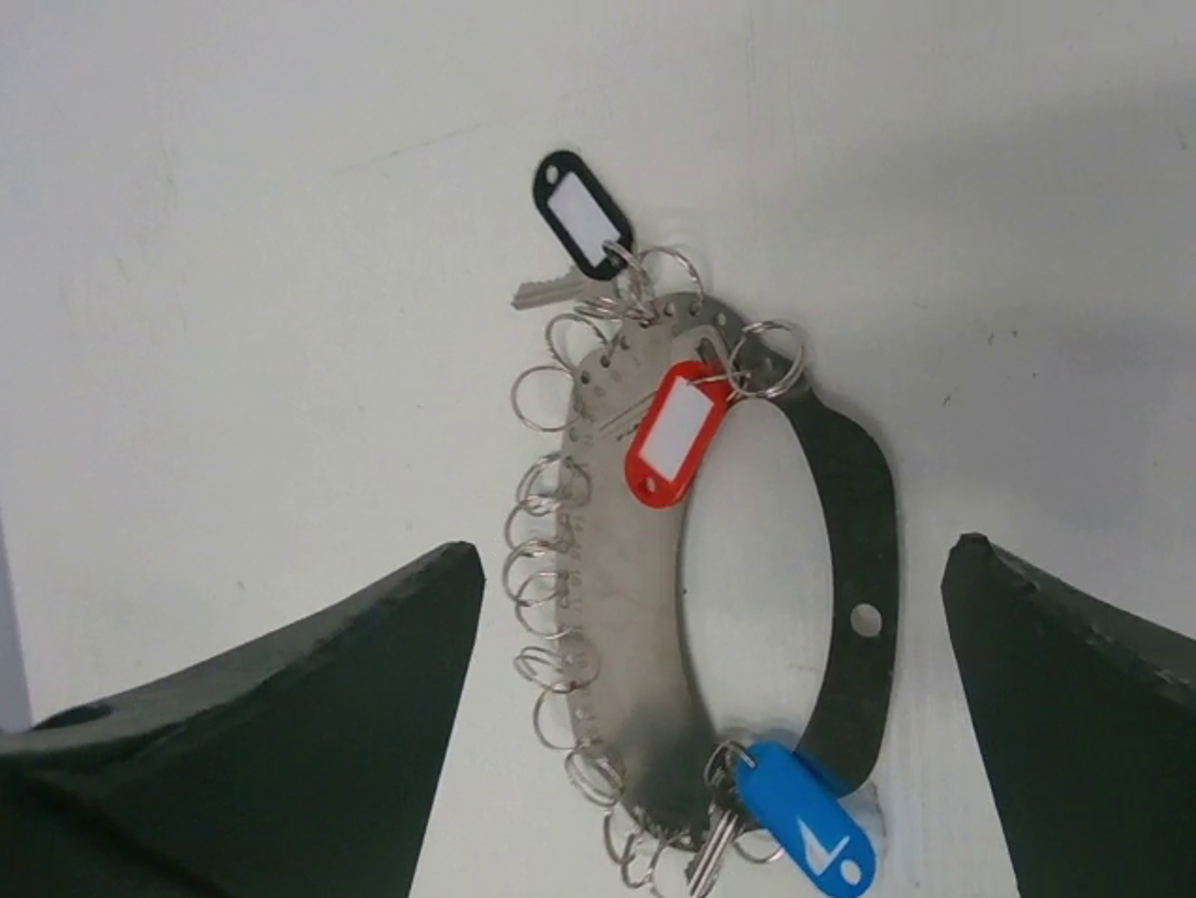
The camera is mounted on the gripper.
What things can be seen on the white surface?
There is a large metal key ring holder with many small wire rings, some keys, and red, black and blue plastic tags.
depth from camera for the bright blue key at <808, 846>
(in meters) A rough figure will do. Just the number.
0.22
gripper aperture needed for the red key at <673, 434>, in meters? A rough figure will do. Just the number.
0.02
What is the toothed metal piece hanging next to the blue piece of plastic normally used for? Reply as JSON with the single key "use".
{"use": "opening and closing a lock"}
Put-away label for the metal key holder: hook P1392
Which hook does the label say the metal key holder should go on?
The label says it should go on hook P1392.
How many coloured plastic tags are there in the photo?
There are three plastic tags.
